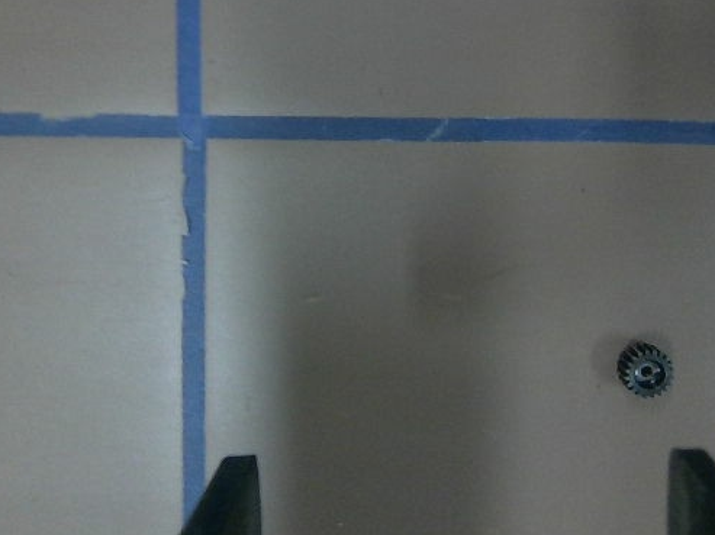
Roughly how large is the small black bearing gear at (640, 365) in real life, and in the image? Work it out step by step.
Real size ≈ 2.4 cm
Edge pixels: (624, 349), (664, 389)
Size in the image = √((664 − 624)² + (389 − 349)²) = 57 px
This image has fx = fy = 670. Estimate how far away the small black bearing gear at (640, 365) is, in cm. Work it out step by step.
Depth = focal length × real size ÷ size in the image = 670 × 2.4 ÷ 57 = 28.2 cm
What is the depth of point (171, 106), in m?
0.285
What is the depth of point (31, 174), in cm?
28.7
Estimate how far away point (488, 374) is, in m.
0.298
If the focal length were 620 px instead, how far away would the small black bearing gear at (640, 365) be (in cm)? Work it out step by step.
Depth = focal length × real size ÷ size in the image = 620 × 2.4 ÷ 57 = 26.1 cm
